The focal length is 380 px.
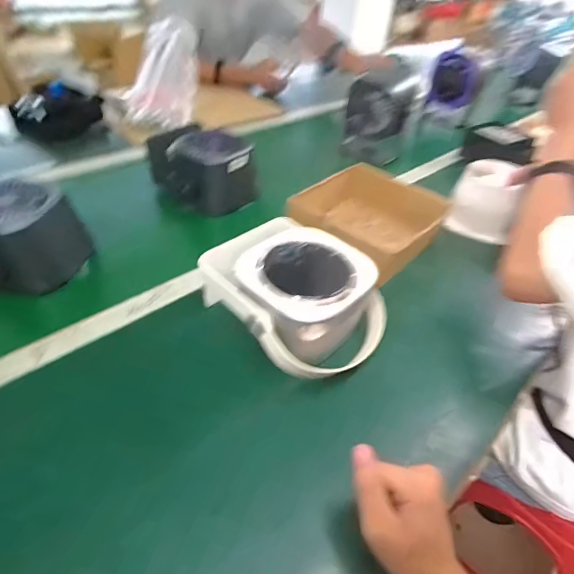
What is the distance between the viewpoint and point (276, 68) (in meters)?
1.15

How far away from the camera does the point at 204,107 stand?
3.383ft

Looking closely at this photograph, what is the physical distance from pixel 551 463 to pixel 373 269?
1.354 feet

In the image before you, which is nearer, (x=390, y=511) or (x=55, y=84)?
(x=390, y=511)

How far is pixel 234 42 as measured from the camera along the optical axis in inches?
51.76

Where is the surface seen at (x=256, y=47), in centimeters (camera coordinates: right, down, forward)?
(-10.5, -84.9, 135.5)

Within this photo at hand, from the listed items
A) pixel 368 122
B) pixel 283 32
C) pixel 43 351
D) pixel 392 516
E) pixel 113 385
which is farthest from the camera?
pixel 283 32

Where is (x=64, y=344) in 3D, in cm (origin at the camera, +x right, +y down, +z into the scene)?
(-26.5, 6.9, 45.4)

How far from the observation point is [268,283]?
42.1 cm

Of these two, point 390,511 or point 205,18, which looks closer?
point 390,511

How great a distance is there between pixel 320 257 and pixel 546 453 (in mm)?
454

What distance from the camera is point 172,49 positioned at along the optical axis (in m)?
0.90

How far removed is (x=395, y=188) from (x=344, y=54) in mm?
663

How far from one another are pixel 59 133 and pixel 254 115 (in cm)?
49.7

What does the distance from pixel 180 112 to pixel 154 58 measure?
12.7cm

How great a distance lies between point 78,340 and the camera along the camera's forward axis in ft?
1.51

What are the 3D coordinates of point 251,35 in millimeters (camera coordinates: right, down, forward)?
(-122, -871, 1327)

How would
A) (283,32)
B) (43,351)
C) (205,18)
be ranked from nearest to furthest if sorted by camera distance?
(43,351)
(205,18)
(283,32)

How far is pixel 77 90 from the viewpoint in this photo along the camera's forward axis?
93.4 cm

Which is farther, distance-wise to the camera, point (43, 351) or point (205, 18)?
point (205, 18)

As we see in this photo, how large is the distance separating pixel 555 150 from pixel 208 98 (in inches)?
34.81

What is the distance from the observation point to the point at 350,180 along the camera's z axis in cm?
69.6

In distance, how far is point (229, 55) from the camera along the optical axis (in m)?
1.33
